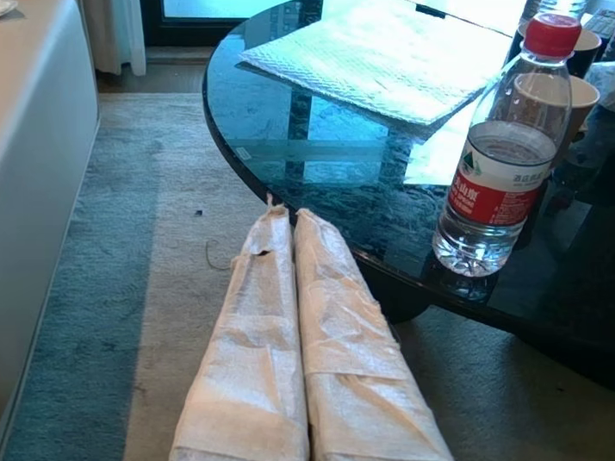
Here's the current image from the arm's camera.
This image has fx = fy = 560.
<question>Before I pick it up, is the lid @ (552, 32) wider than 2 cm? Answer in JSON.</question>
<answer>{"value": true}</answer>
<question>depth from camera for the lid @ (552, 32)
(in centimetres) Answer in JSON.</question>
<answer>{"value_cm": 35.7}</answer>
